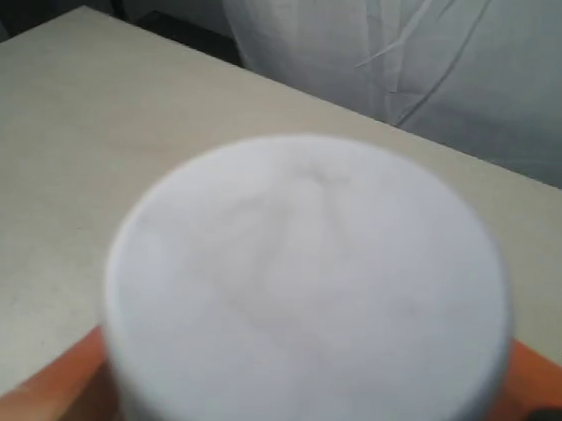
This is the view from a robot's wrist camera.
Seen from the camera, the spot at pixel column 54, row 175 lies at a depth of 58 cm.
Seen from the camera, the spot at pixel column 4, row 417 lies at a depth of 7 cm.
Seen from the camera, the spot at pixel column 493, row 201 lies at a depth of 52 cm.
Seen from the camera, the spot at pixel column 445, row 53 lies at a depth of 59 cm.
